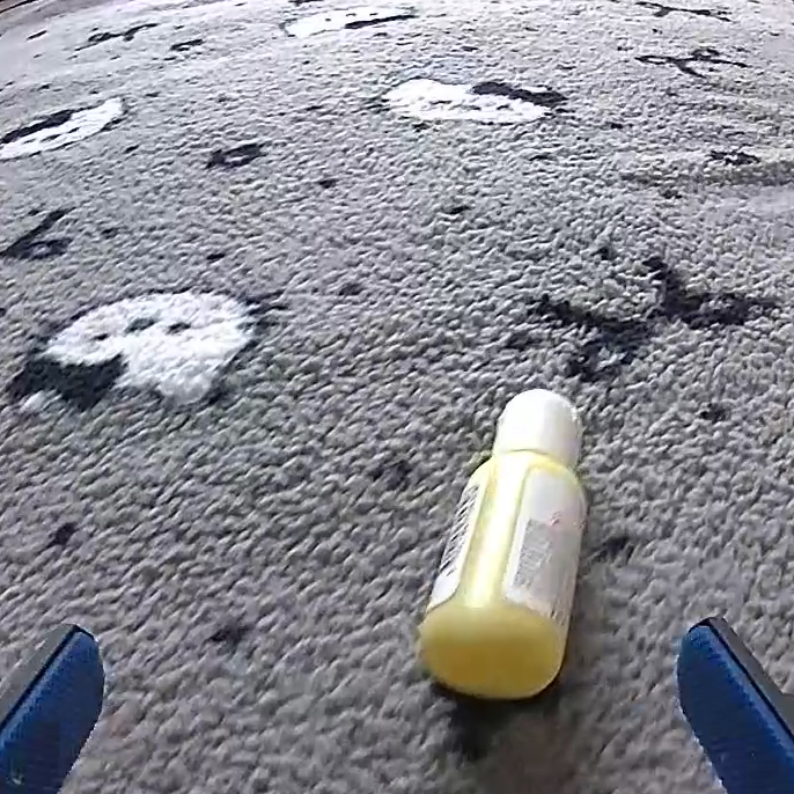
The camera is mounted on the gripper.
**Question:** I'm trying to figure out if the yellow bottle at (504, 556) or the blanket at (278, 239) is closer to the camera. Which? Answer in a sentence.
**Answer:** Between the blanket at (278, 239) and the yellow bottle at (504, 556), the nearer to the camera turns out to be the yellow bottle.

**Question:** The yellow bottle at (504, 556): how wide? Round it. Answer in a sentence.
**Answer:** The real-world width of the yellow bottle at (504, 556) is close to 3 cm.

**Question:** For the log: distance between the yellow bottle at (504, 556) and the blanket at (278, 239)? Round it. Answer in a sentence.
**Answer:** The straight-line distance between the yellow bottle at (504, 556) and the blanket at (278, 239) is 18 cm.

